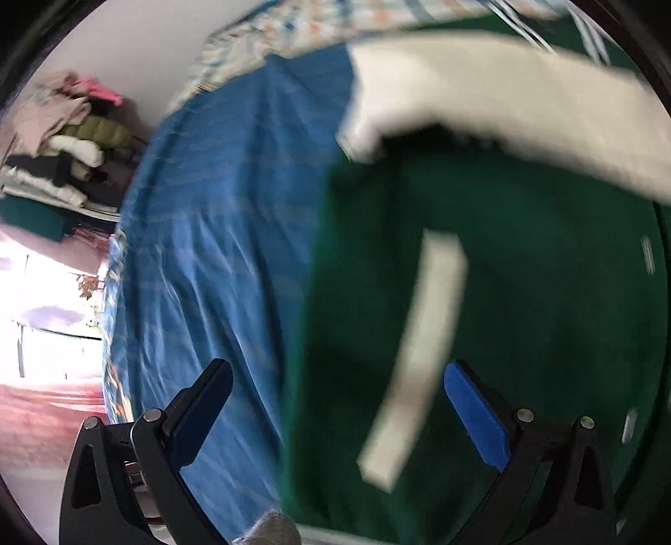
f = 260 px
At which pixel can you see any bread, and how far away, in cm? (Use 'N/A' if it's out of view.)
N/A

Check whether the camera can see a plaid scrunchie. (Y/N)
N.

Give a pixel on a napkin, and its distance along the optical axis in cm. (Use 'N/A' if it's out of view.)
N/A

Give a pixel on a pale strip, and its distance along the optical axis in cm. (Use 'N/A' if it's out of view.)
(x=424, y=348), 16 cm

